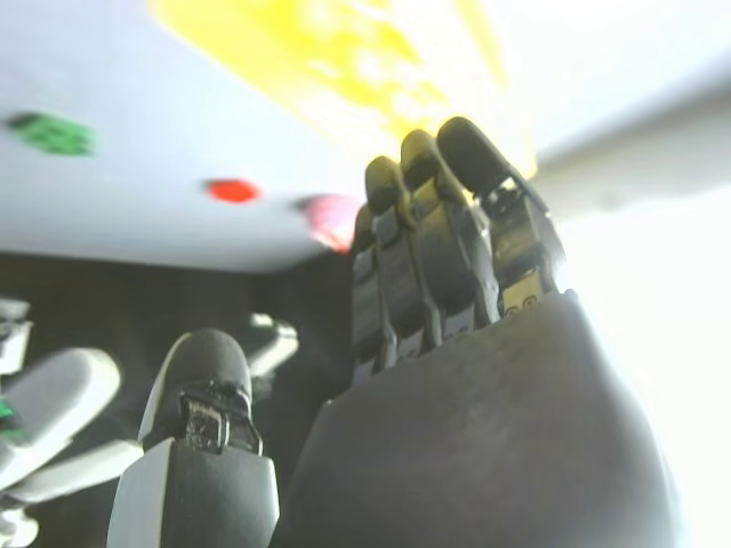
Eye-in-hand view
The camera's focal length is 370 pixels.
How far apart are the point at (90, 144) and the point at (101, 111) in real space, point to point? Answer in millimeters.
Around 51 mm.
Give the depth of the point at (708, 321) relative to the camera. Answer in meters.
Around 0.338 m.
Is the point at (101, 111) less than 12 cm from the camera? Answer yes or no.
No.
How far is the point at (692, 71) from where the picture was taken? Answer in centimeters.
Around 29.0 cm.
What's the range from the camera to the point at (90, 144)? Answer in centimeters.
Around 29.4 cm.
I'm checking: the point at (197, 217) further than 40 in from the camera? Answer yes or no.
No.
